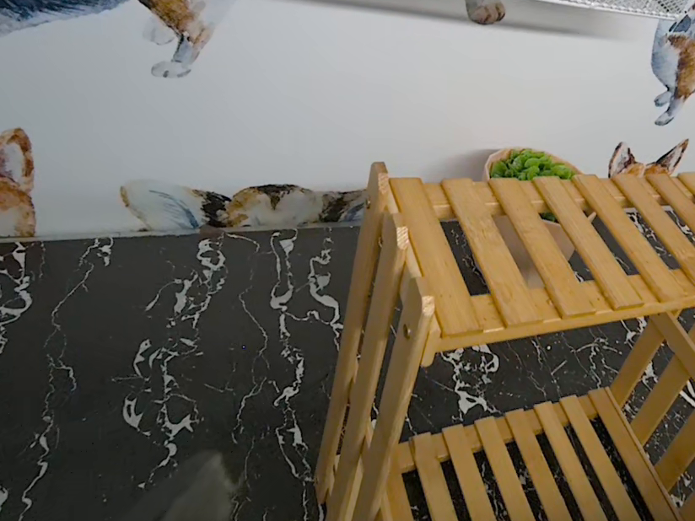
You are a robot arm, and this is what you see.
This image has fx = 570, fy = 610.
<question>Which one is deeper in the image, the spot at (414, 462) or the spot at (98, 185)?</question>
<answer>The farther one is the spot at (98, 185).</answer>
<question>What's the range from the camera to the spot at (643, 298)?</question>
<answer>The camera is 27.1 centimeters from the spot at (643, 298).</answer>
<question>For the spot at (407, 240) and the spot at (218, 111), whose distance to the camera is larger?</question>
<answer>That would be the spot at (218, 111).</answer>
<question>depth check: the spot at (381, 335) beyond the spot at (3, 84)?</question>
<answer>No.</answer>
